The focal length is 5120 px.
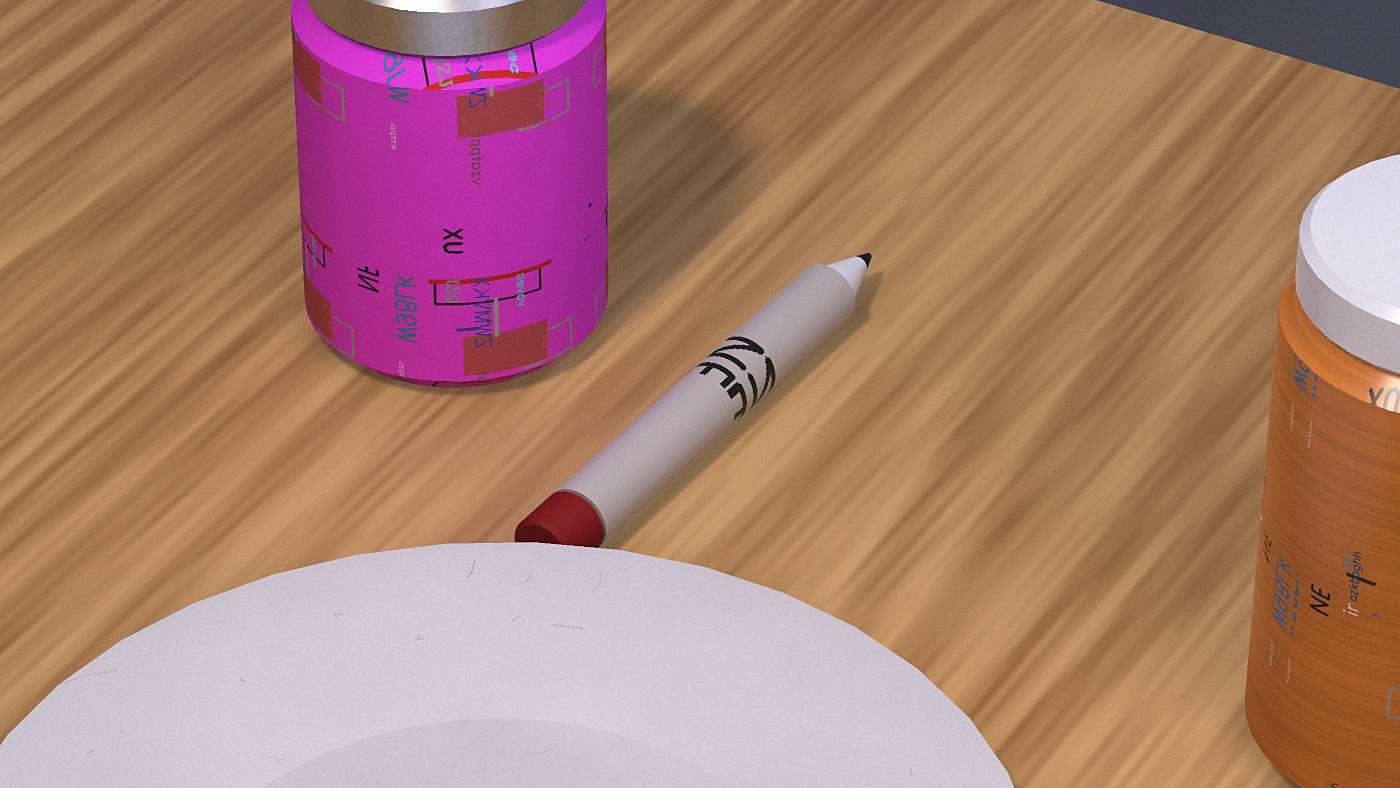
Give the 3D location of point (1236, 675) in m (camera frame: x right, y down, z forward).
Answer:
(0.113, 0.059, 1.081)

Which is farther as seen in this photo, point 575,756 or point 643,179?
point 643,179

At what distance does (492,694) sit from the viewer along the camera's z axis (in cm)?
106.5

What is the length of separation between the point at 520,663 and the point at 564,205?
12.3 cm

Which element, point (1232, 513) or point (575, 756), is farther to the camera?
point (1232, 513)

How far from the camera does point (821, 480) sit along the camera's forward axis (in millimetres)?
1137

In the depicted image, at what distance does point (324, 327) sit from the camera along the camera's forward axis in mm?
1167

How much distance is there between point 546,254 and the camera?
114.6 cm

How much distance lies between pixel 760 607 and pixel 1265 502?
11.4 cm

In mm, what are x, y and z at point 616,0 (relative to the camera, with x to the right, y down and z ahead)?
(-21, -100, 1304)

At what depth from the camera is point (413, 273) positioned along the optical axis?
1.141m

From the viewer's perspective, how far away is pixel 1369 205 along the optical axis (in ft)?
3.281

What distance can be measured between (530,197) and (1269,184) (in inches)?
7.97

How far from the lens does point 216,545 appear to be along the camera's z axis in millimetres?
1116

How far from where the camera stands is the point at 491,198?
1.130 m

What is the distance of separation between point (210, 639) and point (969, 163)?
0.869ft

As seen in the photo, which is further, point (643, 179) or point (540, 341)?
point (643, 179)
